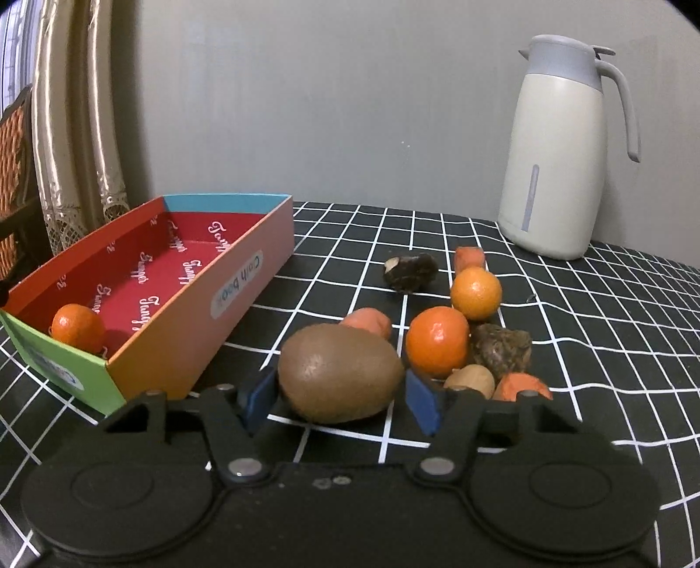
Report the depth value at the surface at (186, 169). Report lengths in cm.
53.3 centimetres.
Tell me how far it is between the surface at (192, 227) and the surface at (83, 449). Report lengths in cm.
Best guess: 32.1 centimetres.
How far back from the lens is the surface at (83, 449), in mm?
48 millimetres from the camera.
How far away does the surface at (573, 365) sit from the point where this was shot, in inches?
That's 7.0 inches.
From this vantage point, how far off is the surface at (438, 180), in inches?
Maybe 17.2 inches.
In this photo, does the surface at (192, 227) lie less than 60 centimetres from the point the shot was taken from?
Yes.
